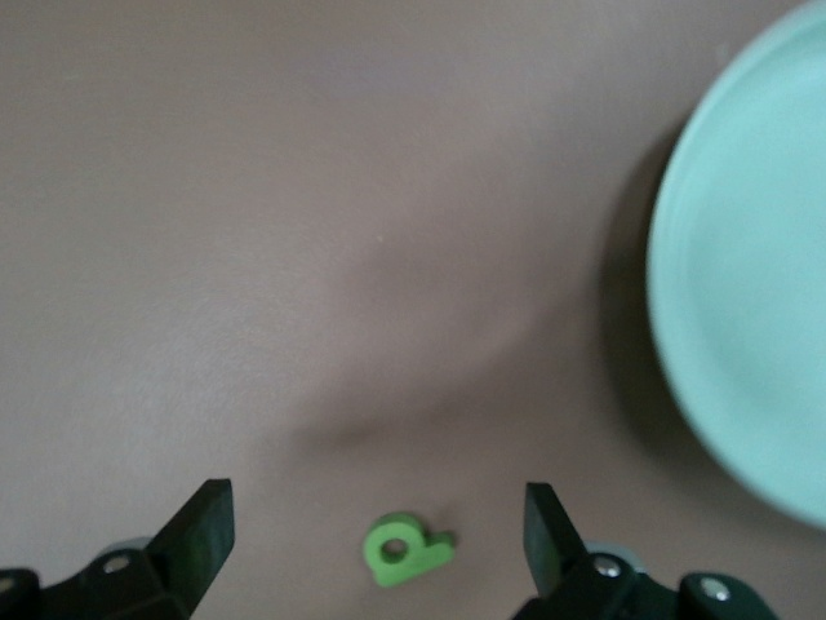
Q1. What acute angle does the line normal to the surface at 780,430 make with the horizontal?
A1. 76°

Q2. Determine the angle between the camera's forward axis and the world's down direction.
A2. 3°

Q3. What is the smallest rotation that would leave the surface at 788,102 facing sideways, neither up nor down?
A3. 74°

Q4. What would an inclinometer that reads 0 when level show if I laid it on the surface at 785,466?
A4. 41°

